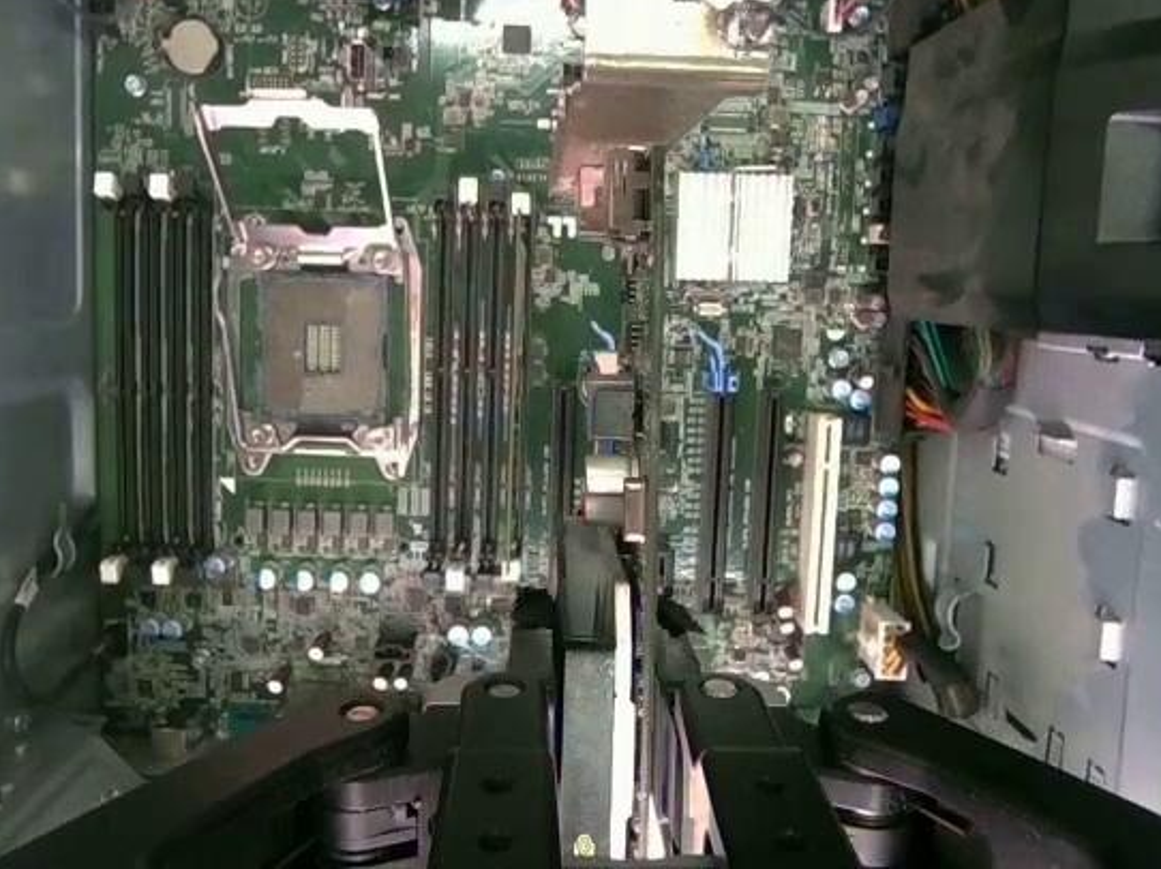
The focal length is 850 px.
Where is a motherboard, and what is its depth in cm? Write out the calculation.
Location: (395, 349)
Opposite edges: (97, 358), (880, 335)
Size in the image = sqrt((880 - 97)^2 + (358 - 335)^2) = 783 px
Actual size: about 31.0 cm
Depth = focal length * actual size / size in the image = 850 * 31.0 / 783 = 33.7 cm
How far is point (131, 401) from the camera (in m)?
0.332
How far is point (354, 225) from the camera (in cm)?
32.8
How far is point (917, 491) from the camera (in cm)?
33.6
